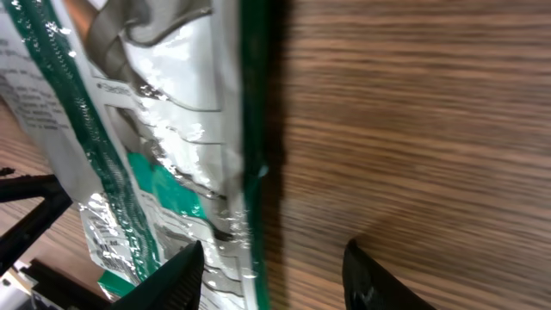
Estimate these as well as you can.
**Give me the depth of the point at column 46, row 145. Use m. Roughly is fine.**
It's 0.13 m away.

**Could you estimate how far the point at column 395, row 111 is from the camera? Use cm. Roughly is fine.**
It's roughly 6 cm from the lens.

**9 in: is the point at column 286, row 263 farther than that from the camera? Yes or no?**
no

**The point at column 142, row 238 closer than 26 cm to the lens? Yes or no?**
yes

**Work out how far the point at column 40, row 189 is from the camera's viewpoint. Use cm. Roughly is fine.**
I'd say 15 cm.

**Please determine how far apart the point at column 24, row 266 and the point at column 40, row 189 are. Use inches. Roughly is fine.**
Just about 16 in.

